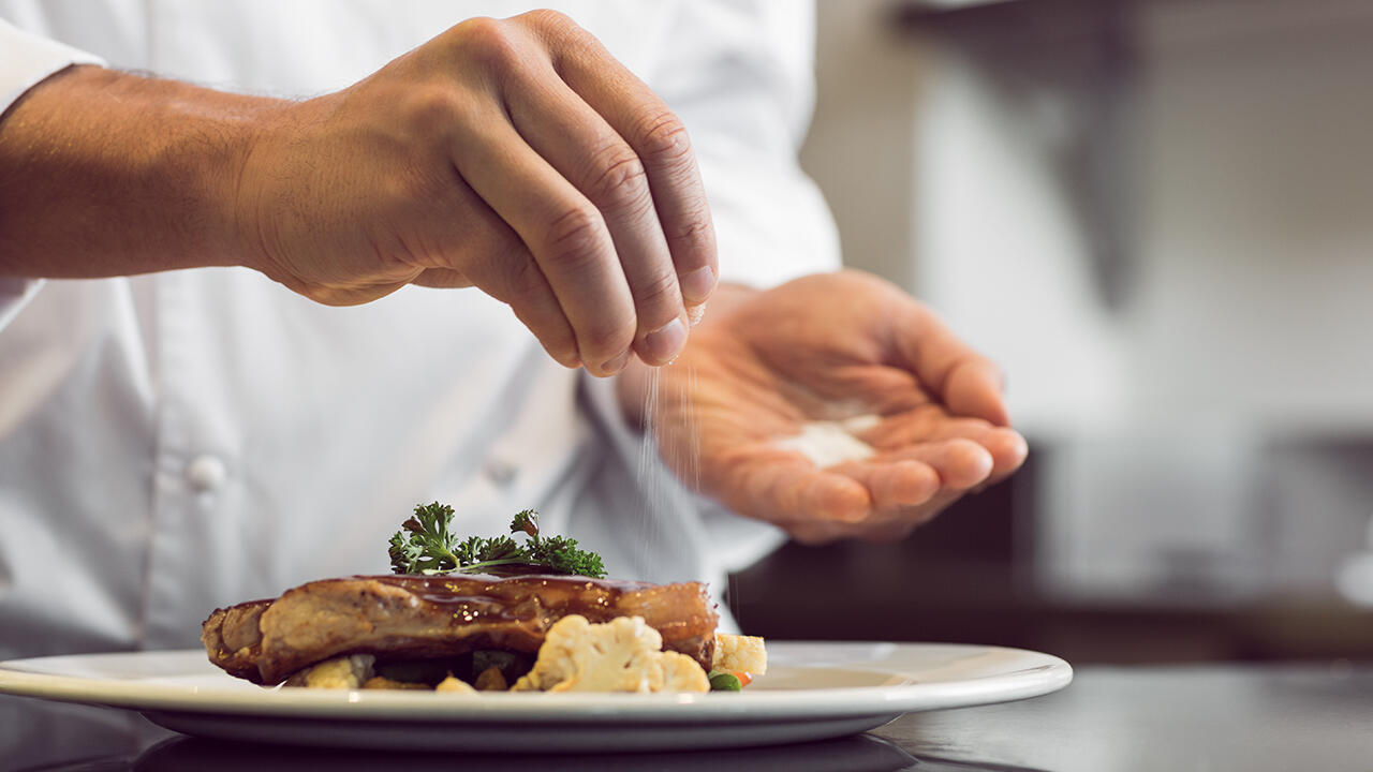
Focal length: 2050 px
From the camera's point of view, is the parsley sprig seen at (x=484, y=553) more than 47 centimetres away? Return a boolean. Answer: True
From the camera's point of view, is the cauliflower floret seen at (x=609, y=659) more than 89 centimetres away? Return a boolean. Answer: False
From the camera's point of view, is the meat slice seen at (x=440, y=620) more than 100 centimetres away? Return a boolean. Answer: False
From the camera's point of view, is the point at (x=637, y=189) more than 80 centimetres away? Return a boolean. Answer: False
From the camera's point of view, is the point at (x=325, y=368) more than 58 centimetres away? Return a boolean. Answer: True
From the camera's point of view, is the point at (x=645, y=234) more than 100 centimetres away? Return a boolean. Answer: False
